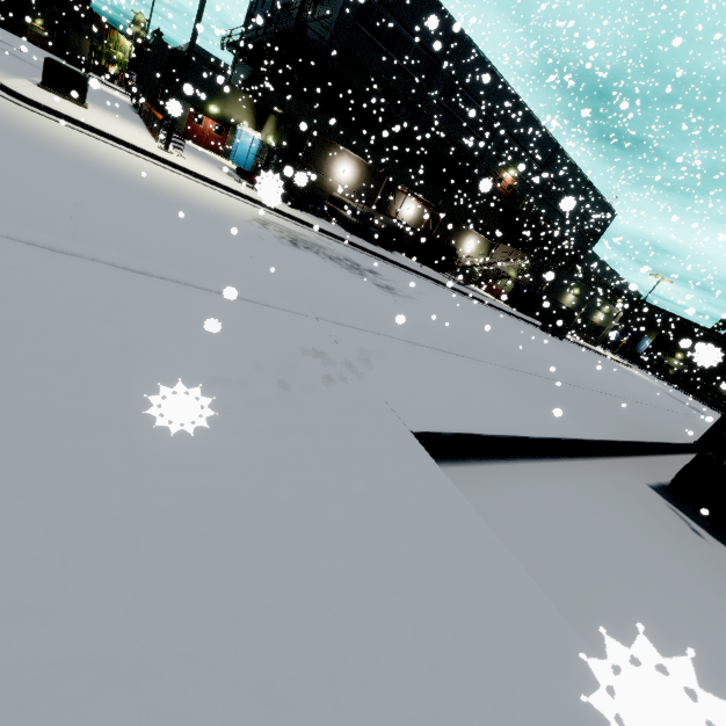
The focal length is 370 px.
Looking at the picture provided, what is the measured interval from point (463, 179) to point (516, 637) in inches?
1427

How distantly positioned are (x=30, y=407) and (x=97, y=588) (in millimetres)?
1125

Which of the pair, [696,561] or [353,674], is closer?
[353,674]

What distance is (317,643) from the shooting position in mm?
1642

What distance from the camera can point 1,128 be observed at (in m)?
7.58

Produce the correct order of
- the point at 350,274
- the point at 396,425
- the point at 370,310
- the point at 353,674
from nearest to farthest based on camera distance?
the point at 353,674 → the point at 396,425 → the point at 370,310 → the point at 350,274

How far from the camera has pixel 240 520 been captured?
78.8 inches

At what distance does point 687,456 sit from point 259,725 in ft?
53.9

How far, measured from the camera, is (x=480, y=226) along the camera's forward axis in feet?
116

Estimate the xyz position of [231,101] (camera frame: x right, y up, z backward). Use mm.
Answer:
(-10161, 20191, -28596)

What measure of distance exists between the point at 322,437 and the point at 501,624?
1.69 metres

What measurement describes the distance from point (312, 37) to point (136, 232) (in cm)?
2767

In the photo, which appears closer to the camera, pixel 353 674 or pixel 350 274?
pixel 353 674

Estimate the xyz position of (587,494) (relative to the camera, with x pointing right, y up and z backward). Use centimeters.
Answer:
(350, -205, -581)

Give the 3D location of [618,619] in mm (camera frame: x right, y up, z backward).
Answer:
(2421, -2432, -3528)

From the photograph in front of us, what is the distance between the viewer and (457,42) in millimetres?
26231

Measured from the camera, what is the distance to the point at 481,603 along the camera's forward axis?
2.28 m

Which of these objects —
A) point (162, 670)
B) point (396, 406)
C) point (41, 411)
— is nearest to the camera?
point (162, 670)

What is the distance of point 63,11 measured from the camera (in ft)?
197

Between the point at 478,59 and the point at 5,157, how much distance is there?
106 ft

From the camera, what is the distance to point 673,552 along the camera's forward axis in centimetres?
544

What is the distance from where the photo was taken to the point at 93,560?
1515 millimetres

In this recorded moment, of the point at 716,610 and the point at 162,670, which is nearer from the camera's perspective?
the point at 162,670
